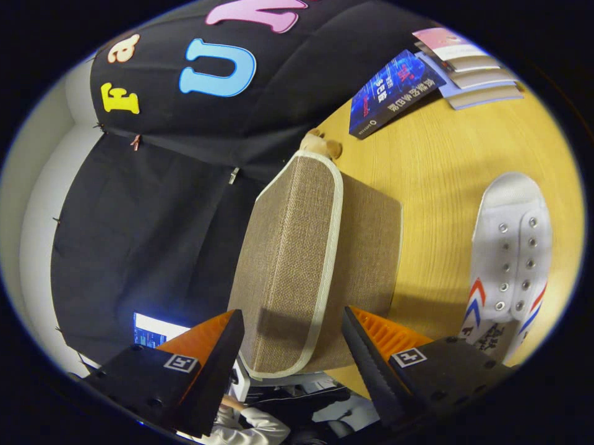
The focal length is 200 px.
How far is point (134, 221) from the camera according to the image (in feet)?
2.756

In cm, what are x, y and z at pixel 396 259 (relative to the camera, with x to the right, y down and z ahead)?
(13.4, 5.5, 24.6)

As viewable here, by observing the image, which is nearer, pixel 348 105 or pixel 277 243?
pixel 277 243

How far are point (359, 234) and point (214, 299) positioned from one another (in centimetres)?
96.2

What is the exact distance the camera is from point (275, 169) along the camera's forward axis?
3.655 feet

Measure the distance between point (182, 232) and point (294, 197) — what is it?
3.150 ft

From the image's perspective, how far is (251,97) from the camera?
0.653 metres

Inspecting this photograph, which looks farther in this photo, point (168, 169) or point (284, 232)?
point (168, 169)

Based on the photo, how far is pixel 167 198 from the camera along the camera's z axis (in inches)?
37.17

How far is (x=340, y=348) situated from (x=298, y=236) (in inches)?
6.02

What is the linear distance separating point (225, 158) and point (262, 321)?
1.123 m

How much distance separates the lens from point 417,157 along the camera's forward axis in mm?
272

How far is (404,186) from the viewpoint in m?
0.288

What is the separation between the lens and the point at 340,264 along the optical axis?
200 mm

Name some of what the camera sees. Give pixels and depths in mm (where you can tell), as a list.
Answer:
- lit screen (151,330): 641 mm
- dark blue book (392,92): 264 mm
- wooden table (437,167): 235 mm
- small plush toy (318,145): 511 mm
- storage box (369,247): 224 mm
- white canvas shoe (511,259)

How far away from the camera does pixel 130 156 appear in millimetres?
880

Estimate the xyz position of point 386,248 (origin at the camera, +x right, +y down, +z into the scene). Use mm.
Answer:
(114, 37, 239)

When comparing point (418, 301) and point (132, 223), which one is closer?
point (418, 301)
